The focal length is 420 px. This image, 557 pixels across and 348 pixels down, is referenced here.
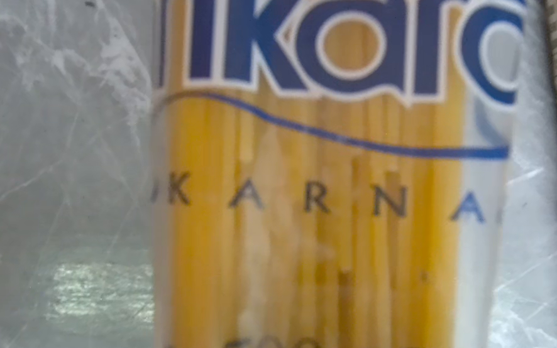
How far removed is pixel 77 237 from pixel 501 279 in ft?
0.506

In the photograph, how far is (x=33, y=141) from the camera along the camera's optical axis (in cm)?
14.4

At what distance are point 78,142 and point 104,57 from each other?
27 mm

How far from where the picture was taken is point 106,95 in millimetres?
145

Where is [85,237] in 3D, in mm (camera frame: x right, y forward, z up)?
(-64, 145, -20)

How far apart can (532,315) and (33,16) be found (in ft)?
0.664

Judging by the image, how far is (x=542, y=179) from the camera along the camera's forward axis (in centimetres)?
15.7

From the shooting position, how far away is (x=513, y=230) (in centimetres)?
15.6

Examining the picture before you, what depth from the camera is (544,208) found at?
0.513 feet

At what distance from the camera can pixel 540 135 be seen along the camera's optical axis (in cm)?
15.7

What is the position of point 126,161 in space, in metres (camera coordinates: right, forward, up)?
(-0.050, 0.146, 0.003)

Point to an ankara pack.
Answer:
(332,171)

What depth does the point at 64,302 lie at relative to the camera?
0.145 meters

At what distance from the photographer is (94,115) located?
5.71 inches

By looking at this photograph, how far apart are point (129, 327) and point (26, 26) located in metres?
0.096
